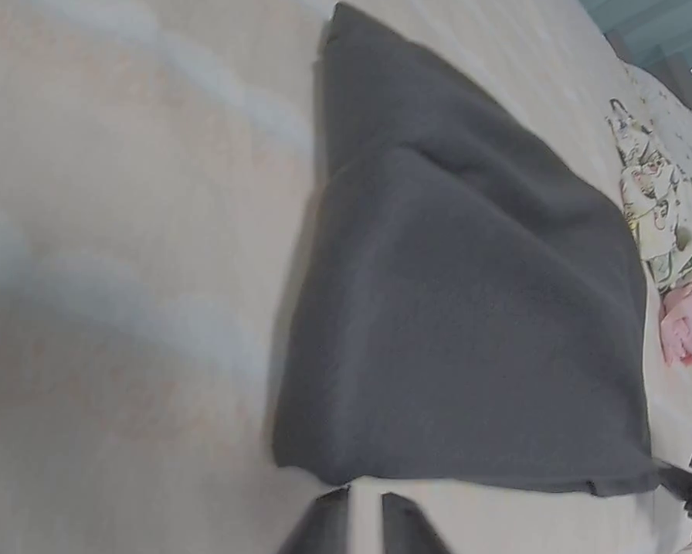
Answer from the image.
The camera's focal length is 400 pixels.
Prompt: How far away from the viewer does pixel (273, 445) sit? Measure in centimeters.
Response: Roughly 9.3cm

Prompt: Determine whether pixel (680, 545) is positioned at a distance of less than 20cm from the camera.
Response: No

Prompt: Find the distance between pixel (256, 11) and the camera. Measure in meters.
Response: Roughly 0.133m

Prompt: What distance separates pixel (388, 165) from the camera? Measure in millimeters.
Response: Roughly 103mm

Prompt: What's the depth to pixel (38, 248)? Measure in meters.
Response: Roughly 0.073m

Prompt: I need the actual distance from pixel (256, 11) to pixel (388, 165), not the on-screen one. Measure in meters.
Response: Roughly 0.088m

